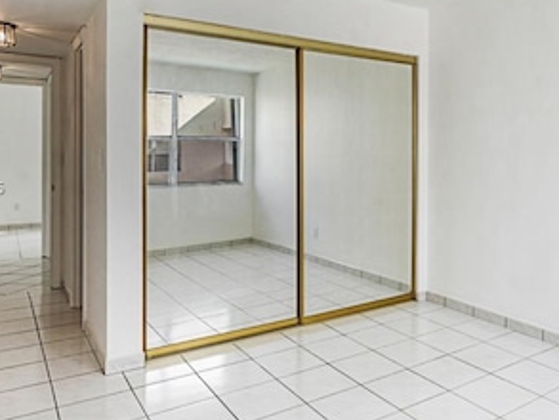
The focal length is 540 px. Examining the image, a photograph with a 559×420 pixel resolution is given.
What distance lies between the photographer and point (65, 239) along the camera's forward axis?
5114 millimetres

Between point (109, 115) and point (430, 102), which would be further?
point (430, 102)

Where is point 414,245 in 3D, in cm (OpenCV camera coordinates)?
(117, 30, 452)

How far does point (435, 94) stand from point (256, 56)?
154cm

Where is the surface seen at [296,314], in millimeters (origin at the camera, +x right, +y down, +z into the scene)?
(158, 767, 4109)

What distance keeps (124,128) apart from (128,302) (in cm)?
101

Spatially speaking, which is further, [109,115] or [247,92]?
[247,92]

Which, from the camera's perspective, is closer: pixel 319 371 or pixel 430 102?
pixel 319 371

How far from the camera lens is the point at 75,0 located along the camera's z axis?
3.37 m

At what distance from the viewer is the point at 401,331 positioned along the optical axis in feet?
12.6

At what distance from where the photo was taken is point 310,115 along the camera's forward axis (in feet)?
13.1

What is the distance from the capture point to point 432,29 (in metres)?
4.34

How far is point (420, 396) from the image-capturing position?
2.81m

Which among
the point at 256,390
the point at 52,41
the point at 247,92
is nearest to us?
the point at 256,390

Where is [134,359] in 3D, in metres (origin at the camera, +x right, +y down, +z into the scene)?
(-0.81, 0.87, 3.42)

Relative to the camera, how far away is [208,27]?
3.48m

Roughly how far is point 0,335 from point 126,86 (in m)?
2.07

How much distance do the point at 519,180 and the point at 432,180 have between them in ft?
3.08

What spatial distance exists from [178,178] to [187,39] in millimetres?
883

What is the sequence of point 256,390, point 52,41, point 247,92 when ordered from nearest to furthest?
point 256,390
point 247,92
point 52,41

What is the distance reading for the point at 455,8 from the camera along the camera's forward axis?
4.06 metres

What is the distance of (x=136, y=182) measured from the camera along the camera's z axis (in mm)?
3361

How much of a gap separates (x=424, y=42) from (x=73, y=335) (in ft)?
11.4
